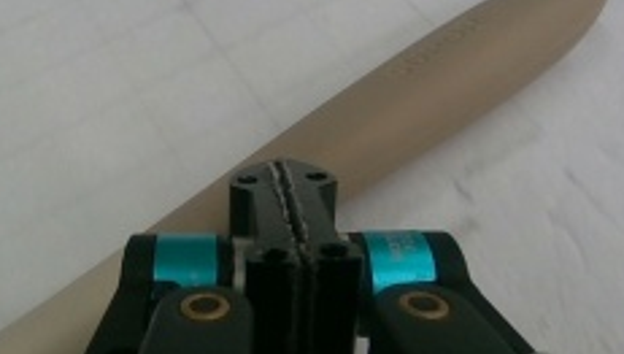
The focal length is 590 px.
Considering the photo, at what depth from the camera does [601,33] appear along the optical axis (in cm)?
15.0

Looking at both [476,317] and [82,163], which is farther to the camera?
[82,163]

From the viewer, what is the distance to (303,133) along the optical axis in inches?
4.19

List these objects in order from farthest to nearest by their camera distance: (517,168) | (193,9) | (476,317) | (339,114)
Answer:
1. (193,9)
2. (517,168)
3. (339,114)
4. (476,317)

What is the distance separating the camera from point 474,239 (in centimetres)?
12.2

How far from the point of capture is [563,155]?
0.435 ft

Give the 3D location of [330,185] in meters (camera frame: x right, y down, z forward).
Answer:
(0.002, 0.001, 0.087)

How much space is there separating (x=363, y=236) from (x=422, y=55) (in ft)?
0.177

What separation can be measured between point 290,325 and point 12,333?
2.08 inches

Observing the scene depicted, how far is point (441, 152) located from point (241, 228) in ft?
0.188

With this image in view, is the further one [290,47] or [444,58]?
[290,47]

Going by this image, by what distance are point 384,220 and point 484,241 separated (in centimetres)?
2.0

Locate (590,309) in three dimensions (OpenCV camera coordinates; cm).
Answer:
(5.0, 2.4, 11.6)

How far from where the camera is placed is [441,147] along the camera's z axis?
5.20 inches

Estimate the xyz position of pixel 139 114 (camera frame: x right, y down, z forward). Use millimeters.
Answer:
(-40, -15, 134)

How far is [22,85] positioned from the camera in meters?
0.137

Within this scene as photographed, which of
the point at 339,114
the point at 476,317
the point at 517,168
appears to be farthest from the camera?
the point at 517,168

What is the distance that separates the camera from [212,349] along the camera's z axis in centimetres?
5.7

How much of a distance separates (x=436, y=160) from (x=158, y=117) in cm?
6.3

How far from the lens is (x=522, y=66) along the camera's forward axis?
0.405 feet

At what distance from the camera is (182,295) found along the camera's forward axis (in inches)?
2.55
